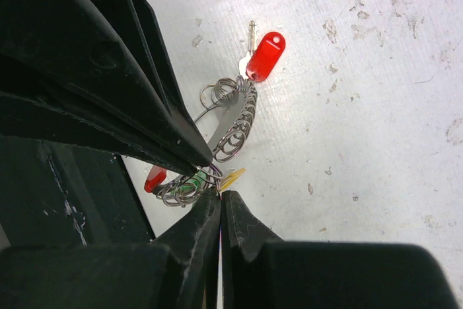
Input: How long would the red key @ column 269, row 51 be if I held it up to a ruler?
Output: Best guess, 4.9 centimetres.
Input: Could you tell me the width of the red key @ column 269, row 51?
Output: Around 2.1 centimetres across.
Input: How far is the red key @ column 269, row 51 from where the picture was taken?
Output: Estimated at 26.2 centimetres.
